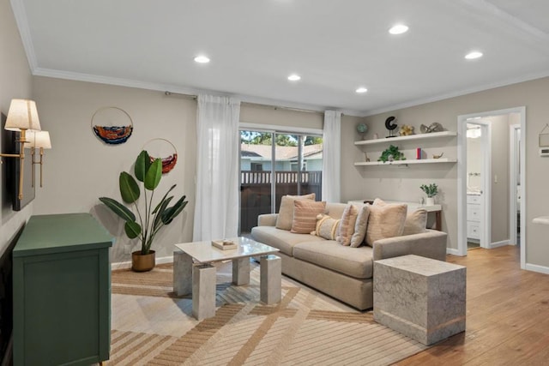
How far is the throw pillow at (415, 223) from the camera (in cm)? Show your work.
Endpoints: (417, 209), (417, 233)
Actual size ≈ 24.3 cm
Apparent size = 233 - 209 = 24 px
Focal length ≈ 330 px
Distance = focal length * actual size / apparent size = 330 * 24.3 / 24 = 334.1 cm
